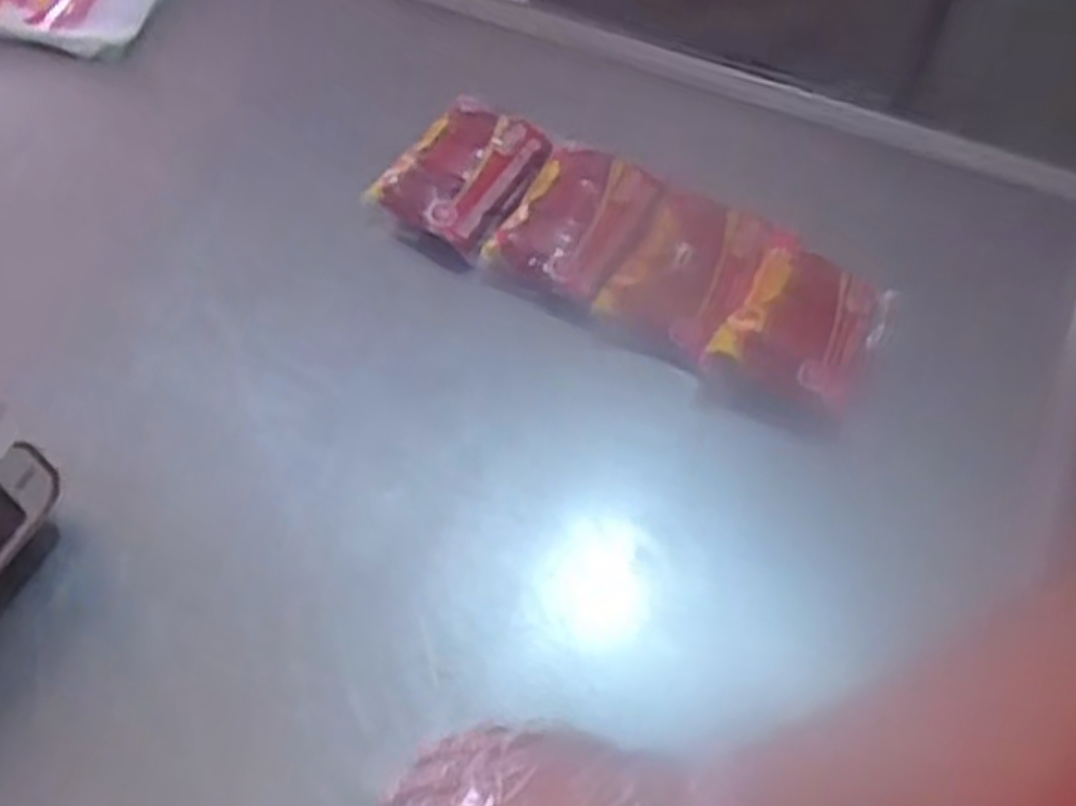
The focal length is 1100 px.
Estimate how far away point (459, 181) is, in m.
0.85
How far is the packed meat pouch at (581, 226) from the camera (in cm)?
84.1
